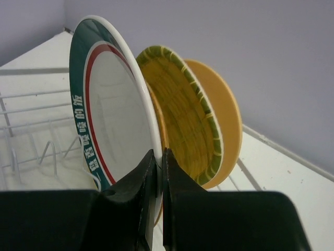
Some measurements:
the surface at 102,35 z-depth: 17 centimeters.
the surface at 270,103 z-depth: 52 centimeters.
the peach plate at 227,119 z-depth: 25 centimeters.
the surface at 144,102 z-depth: 12 centimeters.
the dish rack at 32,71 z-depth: 27 centimeters.
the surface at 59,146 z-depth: 33 centimeters.
